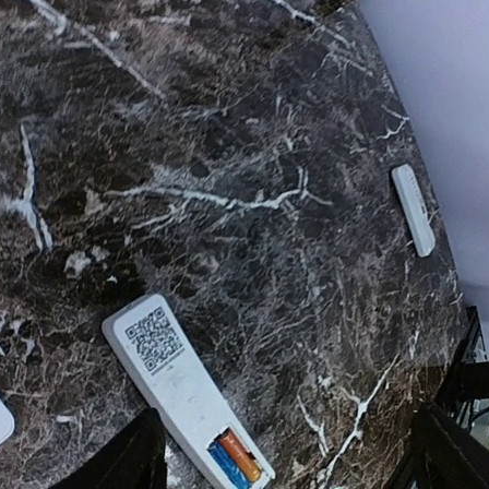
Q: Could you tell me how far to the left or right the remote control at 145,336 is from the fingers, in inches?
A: It's 2.8 in to the left.
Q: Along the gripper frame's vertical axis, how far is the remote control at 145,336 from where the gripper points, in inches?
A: Shift 1.4 in down.
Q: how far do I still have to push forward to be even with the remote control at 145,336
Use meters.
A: About 0.077 m along the axis.
